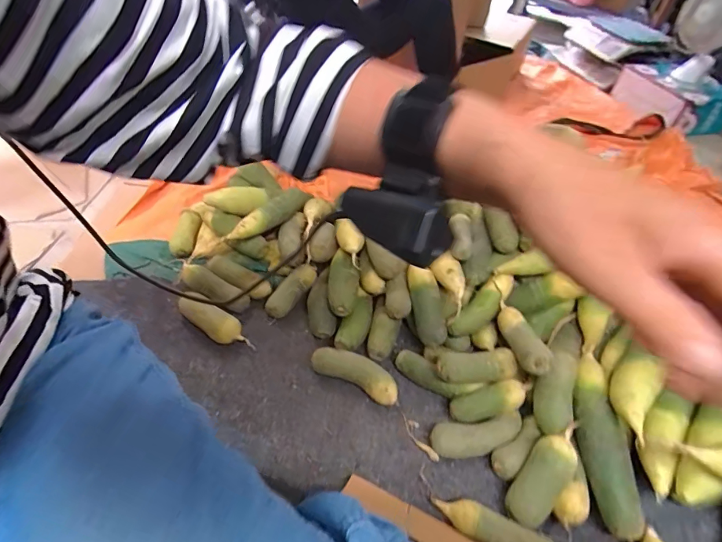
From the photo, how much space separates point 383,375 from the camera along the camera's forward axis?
2.252ft

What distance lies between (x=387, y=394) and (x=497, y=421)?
0.172 m

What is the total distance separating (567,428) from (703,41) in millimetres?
1734

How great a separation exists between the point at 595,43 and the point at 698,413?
2169 millimetres

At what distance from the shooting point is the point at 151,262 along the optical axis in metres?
0.865

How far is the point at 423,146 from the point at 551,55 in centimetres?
249.8

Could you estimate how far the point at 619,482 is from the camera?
57.1cm

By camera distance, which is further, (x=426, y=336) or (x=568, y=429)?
(x=426, y=336)

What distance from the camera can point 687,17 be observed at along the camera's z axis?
1.482m

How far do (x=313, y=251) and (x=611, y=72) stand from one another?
1.922m

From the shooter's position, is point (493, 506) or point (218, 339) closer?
point (493, 506)

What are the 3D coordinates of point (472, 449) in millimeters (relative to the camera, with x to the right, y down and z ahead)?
(167, 267, 622)

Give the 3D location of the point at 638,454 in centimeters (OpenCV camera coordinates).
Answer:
(37.9, 25.1, 56.9)

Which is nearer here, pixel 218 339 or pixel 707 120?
pixel 218 339

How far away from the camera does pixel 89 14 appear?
19.8 centimetres

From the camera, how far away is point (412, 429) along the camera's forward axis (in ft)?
2.184

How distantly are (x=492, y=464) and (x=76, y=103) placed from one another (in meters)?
0.636

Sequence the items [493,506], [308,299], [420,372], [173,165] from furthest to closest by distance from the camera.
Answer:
1. [308,299]
2. [420,372]
3. [493,506]
4. [173,165]

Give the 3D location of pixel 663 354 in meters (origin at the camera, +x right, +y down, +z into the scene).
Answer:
(0.124, 0.034, 0.171)

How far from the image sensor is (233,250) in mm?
846

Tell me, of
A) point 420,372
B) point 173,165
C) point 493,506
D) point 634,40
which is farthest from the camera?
point 634,40

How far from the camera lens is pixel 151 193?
1.011 metres

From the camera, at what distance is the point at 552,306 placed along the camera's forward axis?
2.525ft
